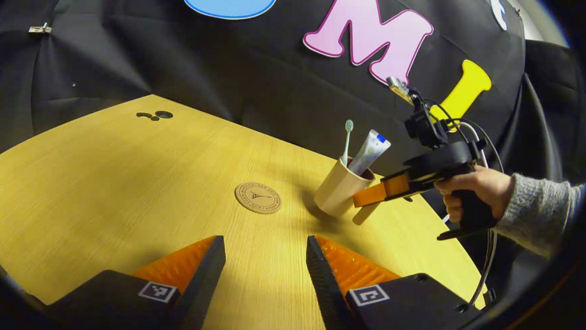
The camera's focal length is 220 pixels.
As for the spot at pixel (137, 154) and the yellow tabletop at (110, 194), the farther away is the spot at pixel (137, 154).
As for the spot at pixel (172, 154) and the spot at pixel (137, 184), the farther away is the spot at pixel (172, 154).
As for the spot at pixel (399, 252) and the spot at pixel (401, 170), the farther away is the spot at pixel (401, 170).
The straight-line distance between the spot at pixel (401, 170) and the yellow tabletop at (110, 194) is 864 mm.
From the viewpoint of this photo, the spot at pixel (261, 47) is 491 mm away.
